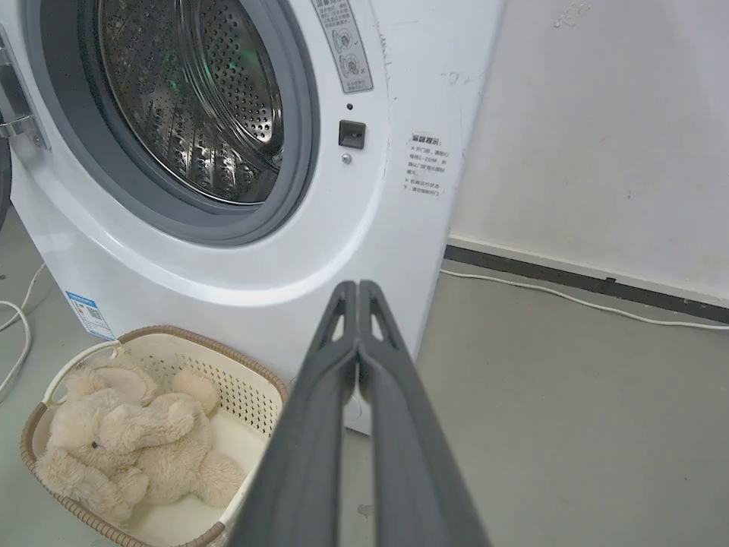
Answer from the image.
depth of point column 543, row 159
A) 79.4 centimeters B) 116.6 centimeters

A)

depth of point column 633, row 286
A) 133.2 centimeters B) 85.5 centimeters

B)

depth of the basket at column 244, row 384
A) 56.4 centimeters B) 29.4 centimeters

A)

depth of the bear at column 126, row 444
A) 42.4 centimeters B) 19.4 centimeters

A)

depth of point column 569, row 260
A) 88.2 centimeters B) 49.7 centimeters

A)

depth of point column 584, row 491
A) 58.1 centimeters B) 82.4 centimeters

A)

